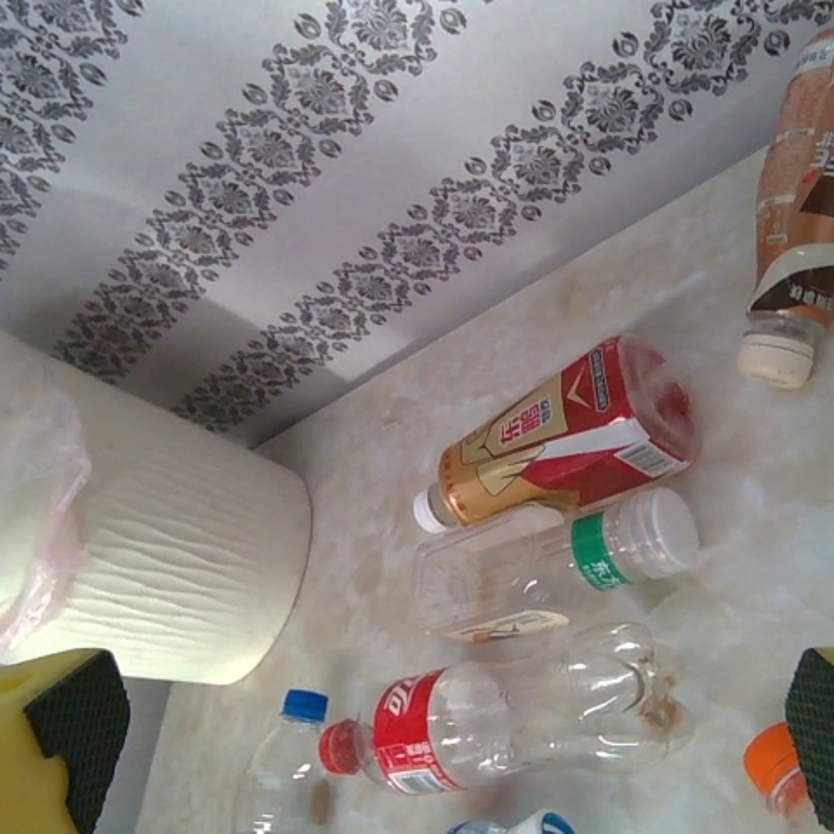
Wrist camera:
<question>To get to the gold bottle at column 569, row 436, what vertical direction in the photo does the brown bottle at column 829, row 165 need to move in?</question>
<answer>Down</answer>
<question>If the goal is to move the gripper away from the brown bottle at column 829, row 165, is the correct sideways direction left or right?</question>
<answer>Left</answer>
<question>Horizontal position check: is the gold bottle at column 569, row 436 right or left of the brown bottle at column 829, row 165 in the image?</question>
<answer>Left</answer>
